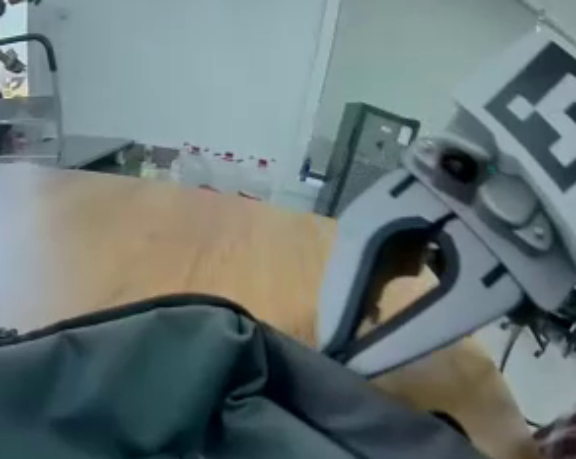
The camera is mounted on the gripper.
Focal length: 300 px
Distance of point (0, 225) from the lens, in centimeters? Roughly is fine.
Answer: 22 centimeters
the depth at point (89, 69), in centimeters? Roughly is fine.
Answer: 202 centimeters
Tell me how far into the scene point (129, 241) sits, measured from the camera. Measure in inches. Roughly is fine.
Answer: 11 inches
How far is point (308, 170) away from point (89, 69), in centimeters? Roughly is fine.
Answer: 195 centimeters
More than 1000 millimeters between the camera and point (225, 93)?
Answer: Yes
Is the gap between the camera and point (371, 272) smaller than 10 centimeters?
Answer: No
